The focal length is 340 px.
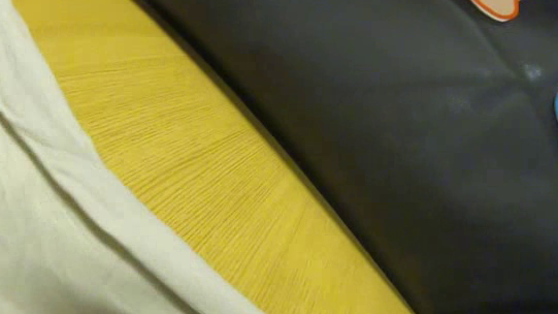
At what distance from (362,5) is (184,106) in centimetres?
24.2

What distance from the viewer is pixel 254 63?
43.0 cm

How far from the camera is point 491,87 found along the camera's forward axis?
331mm

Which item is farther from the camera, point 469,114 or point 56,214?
point 469,114

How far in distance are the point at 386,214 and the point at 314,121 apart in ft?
0.565

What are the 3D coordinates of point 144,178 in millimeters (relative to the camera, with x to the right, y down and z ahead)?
(-104, 14, 245)

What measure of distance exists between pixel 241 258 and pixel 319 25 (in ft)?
1.030

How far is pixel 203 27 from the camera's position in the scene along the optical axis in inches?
17.29

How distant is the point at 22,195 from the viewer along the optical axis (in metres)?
0.145

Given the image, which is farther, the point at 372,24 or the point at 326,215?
the point at 326,215

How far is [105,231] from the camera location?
0.171 m

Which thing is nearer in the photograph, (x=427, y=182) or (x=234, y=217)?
(x=234, y=217)

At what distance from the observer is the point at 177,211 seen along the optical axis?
248mm

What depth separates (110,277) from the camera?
158 mm

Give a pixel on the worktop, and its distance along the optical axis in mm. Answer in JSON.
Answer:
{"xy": [182, 125], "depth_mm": 331}

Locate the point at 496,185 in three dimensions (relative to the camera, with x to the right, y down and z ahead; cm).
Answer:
(27.7, 2.6, 36.2)

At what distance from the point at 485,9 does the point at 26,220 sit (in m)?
0.462

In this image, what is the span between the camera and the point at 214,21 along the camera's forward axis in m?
0.429
